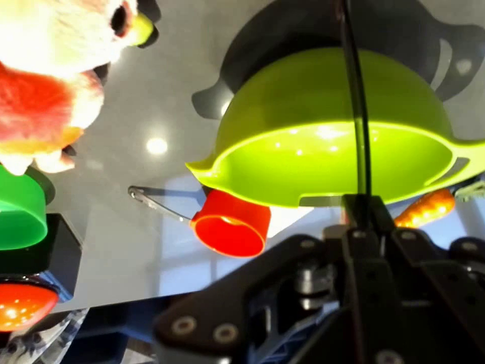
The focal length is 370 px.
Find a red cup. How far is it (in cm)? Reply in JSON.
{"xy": [235, 234], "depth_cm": 49.0}
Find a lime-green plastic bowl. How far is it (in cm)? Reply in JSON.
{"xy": [8, 195], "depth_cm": 34.8}
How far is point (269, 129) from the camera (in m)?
0.205
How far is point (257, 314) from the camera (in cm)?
9.7
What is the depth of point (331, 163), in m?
0.355
